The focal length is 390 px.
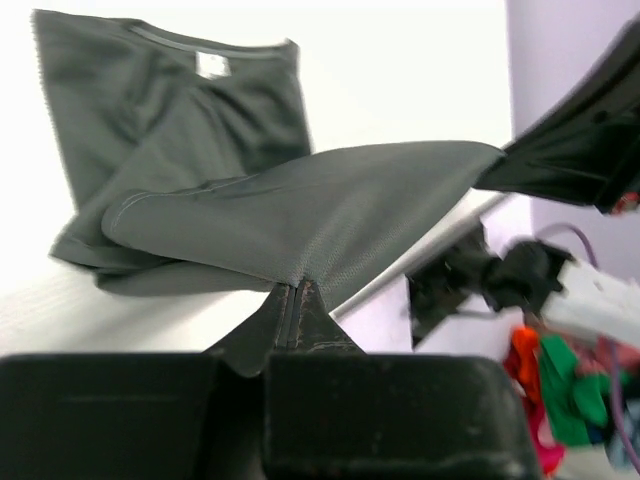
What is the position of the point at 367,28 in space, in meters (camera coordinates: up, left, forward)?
(0.229, -0.059, 0.414)

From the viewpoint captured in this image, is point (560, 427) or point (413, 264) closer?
point (413, 264)

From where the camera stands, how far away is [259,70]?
334mm

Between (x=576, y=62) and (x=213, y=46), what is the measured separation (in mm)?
582

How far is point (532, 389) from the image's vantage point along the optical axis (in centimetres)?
74.7

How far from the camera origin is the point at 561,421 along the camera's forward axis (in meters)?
0.724

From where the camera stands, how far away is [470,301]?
63.8 cm

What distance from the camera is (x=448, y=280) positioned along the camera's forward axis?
1.833ft

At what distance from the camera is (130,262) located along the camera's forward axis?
0.903 ft

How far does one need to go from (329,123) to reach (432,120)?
0.606 ft

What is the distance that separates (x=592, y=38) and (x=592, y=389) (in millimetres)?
568

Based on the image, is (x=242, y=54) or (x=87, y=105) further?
(x=242, y=54)

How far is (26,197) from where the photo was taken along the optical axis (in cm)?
24.3

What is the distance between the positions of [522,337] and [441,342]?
27.7 cm

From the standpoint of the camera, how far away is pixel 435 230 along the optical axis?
0.541 meters

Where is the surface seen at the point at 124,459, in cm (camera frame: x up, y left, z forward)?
(-1.6, 1.4, 3.0)

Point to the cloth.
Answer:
(300, 210)
